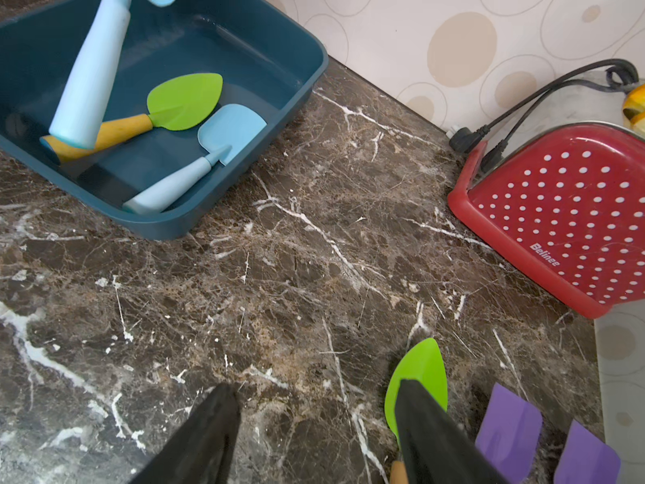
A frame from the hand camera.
The off-center distance of the yellow handle at column 116, row 132 from the gripper centerline is 22.2 centimeters left.
In the plane at right angles to the fingers, the tool must move to align with the purple shovel at column 508, row 436 by 20.5 centimeters right and 22.0 centimeters down.
In the gripper's forward direction, the gap from the tips to the yellow handle at column 116, row 132 measures 24.7 centimeters.
To line up on the yellow handle at column 116, row 132, the camera view shows the gripper should go up.
Along the tool axis, the purple shovel at column 508, row 436 sits beyond the tool tip by 11.3 centimeters.
